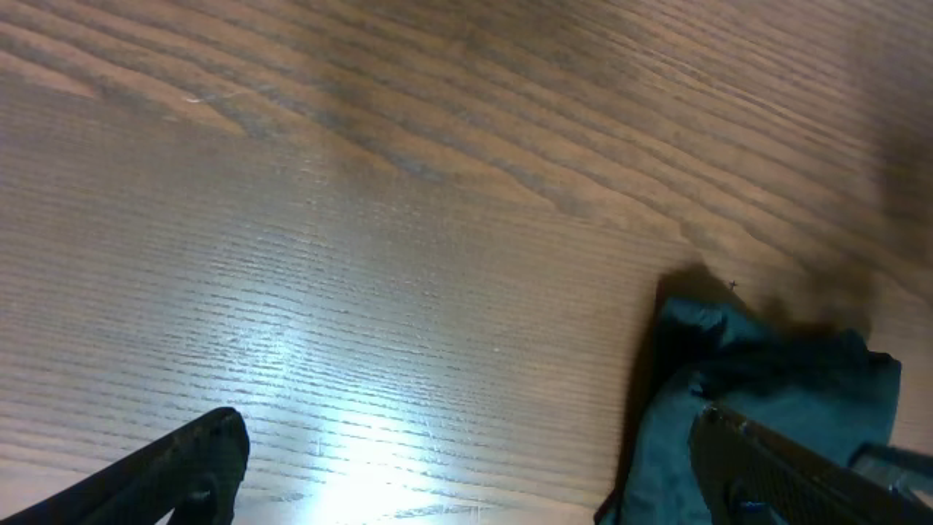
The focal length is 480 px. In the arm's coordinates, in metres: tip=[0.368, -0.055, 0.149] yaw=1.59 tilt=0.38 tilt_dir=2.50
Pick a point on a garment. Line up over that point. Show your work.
Garment: pixel (814, 387)
Where the gripper would land: (394, 281)
Gap right in the picture: about 0.233 m
Gap up in the picture: about -0.062 m
Picture right, in the arm's axes = (cos(yaw), sin(yaw)) = (cos(1.59), sin(1.59)) = (-0.019, 1.000)
Picture up, in the arm's axes = (-sin(yaw), cos(yaw)) = (-1.000, -0.019)
Move = gap right * picture right + gap up * picture up = 0.233 * (-0.019, 1.000) + (-0.062) * (-1.000, -0.019) = (0.058, 0.234) m
Goal = tip + move = (0.368, -0.055) + (0.058, 0.234) = (0.426, 0.179) m
Length of the move = sqrt(0.058^2 + 0.234^2) = 0.241 m
Already lined up (within 0.02 m)? 0.241 >= 0.02, so no
